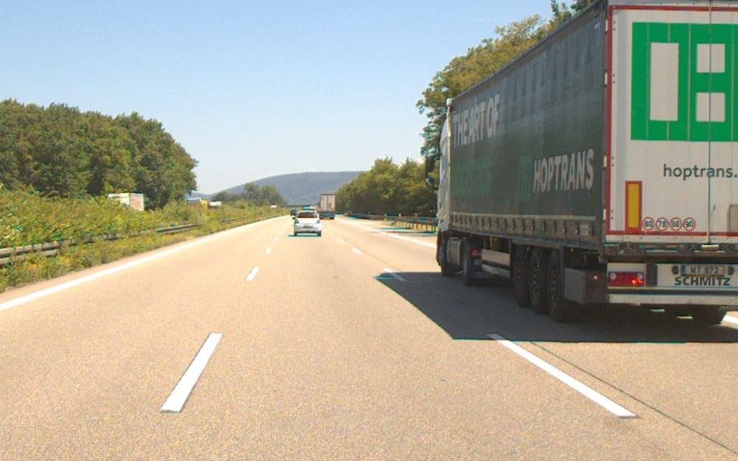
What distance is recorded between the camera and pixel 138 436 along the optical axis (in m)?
8.41

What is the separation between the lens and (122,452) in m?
7.80

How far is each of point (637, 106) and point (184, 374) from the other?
18.1 ft

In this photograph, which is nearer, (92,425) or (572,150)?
(92,425)

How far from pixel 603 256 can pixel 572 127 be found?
1.88 m

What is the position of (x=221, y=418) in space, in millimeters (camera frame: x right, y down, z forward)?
(-1099, 1340, 9115)

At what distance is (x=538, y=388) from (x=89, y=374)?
4167mm

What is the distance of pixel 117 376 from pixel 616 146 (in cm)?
626

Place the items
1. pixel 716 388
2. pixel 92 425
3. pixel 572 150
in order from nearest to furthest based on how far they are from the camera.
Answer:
1. pixel 92 425
2. pixel 716 388
3. pixel 572 150

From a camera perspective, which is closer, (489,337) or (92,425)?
(92,425)

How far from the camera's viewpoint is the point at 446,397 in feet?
33.6

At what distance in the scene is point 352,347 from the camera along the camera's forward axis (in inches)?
549

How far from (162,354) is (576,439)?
5962 mm

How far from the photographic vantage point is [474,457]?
7.73 metres

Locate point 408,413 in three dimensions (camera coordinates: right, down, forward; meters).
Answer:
(0.30, 1.34, 9.42)

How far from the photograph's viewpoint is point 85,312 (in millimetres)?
18418

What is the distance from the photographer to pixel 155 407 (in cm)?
964

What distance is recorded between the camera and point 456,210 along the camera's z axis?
89.3 ft

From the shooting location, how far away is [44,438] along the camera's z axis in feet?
27.1

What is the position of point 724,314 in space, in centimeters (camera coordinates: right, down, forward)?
(479, 107, 1663)

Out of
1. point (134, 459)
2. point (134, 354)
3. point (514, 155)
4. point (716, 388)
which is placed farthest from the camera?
point (514, 155)

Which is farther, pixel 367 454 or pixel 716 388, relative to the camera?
pixel 716 388

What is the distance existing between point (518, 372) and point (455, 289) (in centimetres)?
1251
